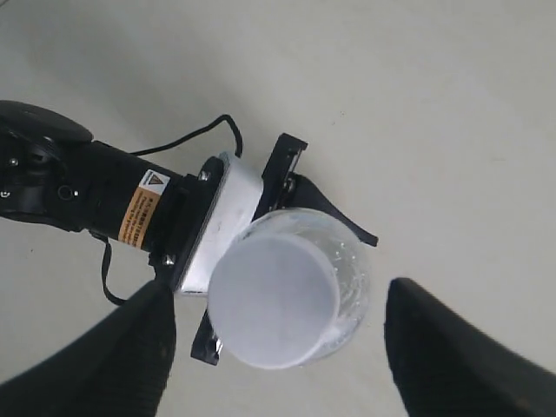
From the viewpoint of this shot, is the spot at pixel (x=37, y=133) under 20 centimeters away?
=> no
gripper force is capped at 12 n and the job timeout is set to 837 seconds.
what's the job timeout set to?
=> 837 seconds
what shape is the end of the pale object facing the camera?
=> it's round, like a flat disc.
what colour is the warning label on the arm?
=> orange and white
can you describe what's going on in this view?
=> a black robot arm with a gripper reaches in from the left over a plain, light surface. a whitish cylindrical object sits by its jaws, and two blurry dark fingers show at the bottom of the view.
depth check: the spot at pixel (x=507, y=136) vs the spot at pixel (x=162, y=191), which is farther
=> spot at pixel (x=507, y=136)
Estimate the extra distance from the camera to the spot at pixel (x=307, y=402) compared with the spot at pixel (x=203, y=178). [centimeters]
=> 11.2
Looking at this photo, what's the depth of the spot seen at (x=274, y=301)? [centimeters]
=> 11.5
